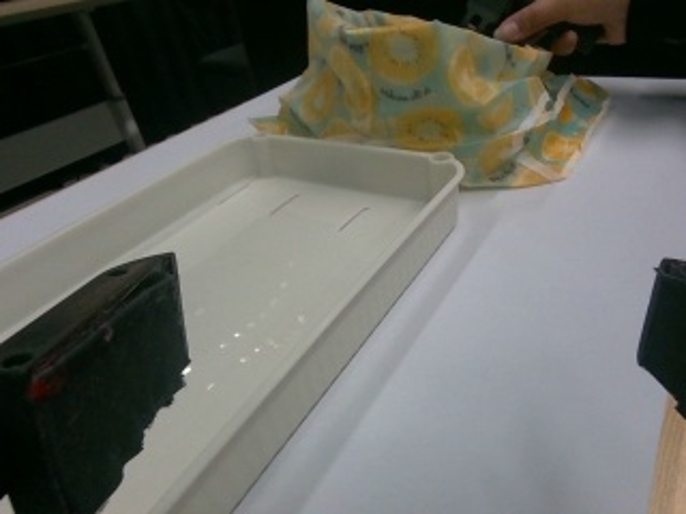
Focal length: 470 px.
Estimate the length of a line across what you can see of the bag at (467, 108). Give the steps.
True size: about 23.4 cm
Edges: (309, 66), (588, 141)
Size in the image = sqrt((588 - 309)^2 + (141 - 66)^2) = 289 px
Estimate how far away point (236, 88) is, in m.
1.60
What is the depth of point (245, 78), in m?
1.52
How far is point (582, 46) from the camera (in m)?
0.40
